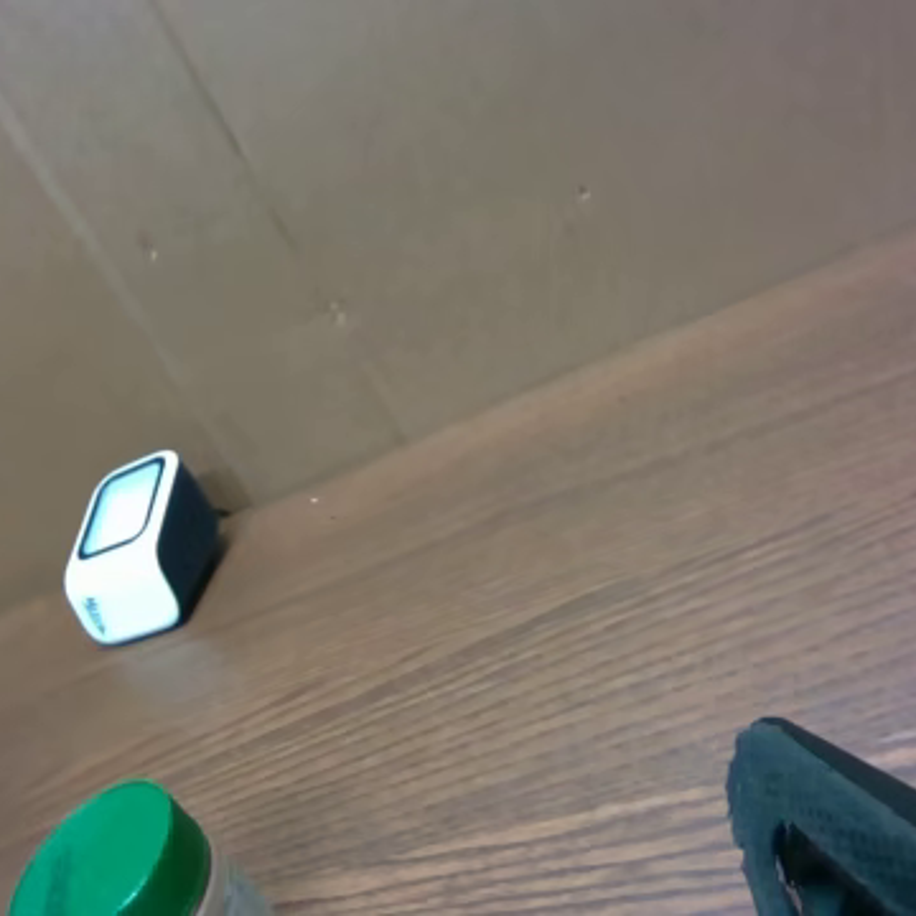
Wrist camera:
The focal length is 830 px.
1. how far forward along the gripper's axis is the jar at <123, 861> relative to the finger tips
Around 11.8 cm.
2. Should the gripper go up or down in the onboard camera view so it's aimed squarely at the jar at <123, 861>?
Down.
3. What lateral offset separates the jar at <123, 861> from the gripper's fingertips?
Left: 7.2 cm.
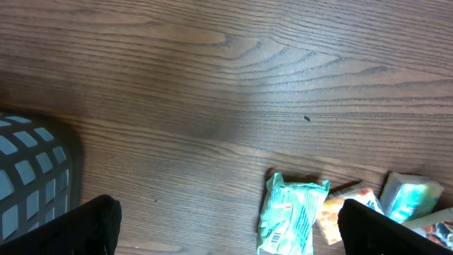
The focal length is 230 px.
4. how far forward along the gripper's axis is the teal packet relative to the finger tips
Around 13.2 cm.
5. Should the gripper go up or down in the onboard camera view so it's aimed squarely at the teal packet?
Down.
6. What lateral offset separates the teal packet from the gripper's fingertips?
Right: 7.7 cm.
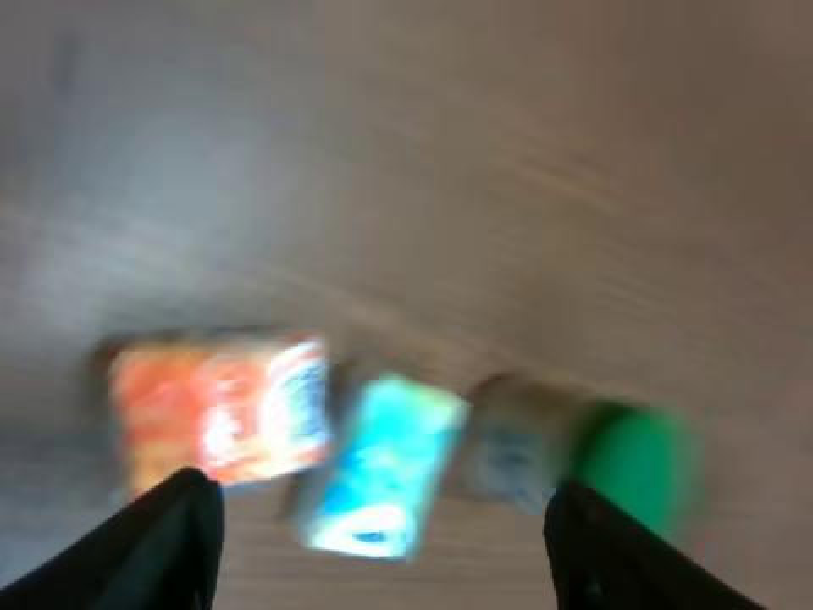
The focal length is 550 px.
7. how far forward along the gripper's axis is the orange packet at <222, 407> relative to the finger tips
Around 8.0 cm.
8. What lateral offset separates the orange packet at <222, 407> from the gripper's fingertips?
Left: 5.3 cm.
